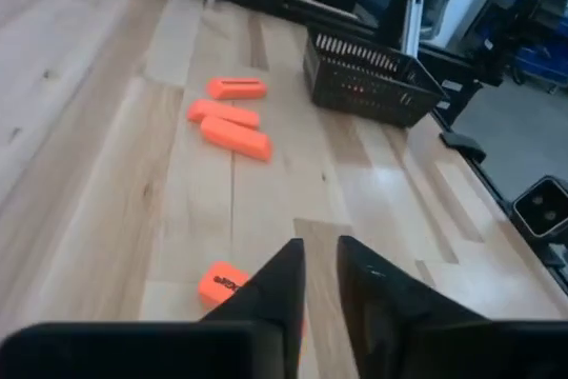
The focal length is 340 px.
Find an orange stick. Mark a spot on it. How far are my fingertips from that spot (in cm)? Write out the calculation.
Where the fingertips would meet: at (324, 252), depth ≈ 11.0 cm
Orange stick: at (223, 133), depth ≈ 26.5 cm
Forward = object depth − fingertip depth = 26.5 − 11.0 = 15.5 cm
Right of the fingertips ≈ -6.4 cm
Down from the fingertips ≈ -6.5 cm
Total distance = √(forward² + right² + down²) = √(15.5² + (-6.4)² + (-6.5)²) = 18.0 cm
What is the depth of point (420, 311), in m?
0.061
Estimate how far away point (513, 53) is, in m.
0.640
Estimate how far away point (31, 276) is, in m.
0.156
